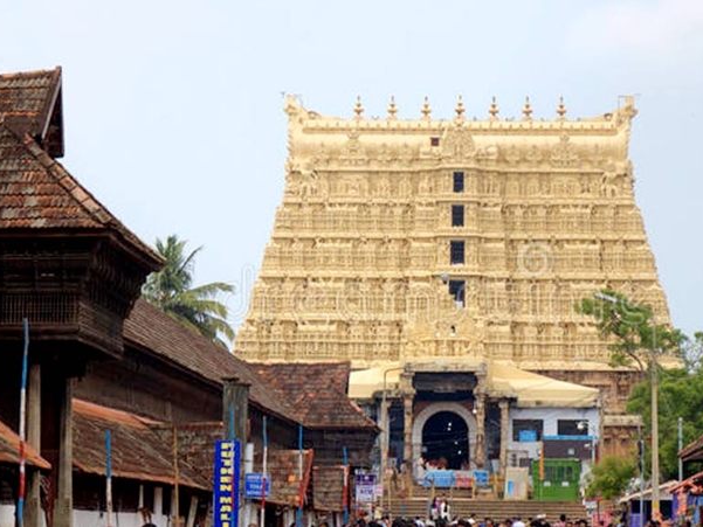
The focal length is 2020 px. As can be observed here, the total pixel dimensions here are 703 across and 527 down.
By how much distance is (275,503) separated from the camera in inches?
1512

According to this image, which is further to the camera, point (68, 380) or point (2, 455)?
point (68, 380)

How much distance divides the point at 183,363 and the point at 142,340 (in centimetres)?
414

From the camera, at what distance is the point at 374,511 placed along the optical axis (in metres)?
65.1

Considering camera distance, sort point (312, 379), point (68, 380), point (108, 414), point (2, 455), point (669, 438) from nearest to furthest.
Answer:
1. point (2, 455)
2. point (68, 380)
3. point (108, 414)
4. point (312, 379)
5. point (669, 438)

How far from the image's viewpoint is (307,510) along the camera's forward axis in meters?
46.5

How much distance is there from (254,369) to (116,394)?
2711cm

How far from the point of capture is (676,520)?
173ft

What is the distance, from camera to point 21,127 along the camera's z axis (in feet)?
77.7

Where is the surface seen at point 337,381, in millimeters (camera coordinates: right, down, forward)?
(-428, 3615, 61951)

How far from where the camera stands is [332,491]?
49.3 metres

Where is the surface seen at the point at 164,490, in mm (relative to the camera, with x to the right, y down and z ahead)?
(-2940, 3568, 31953)

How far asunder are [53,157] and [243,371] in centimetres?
2820

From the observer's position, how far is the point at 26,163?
23070 mm

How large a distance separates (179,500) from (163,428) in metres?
1.63

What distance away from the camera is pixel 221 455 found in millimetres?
26363

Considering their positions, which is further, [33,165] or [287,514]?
[287,514]

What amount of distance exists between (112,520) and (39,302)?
6.66m

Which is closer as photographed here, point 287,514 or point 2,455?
point 2,455

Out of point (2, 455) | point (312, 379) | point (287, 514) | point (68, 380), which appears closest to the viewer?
point (2, 455)

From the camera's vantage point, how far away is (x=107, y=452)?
2616 cm

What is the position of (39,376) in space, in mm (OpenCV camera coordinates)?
(-3577, 1301, 23363)

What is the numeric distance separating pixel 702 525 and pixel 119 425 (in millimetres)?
17628
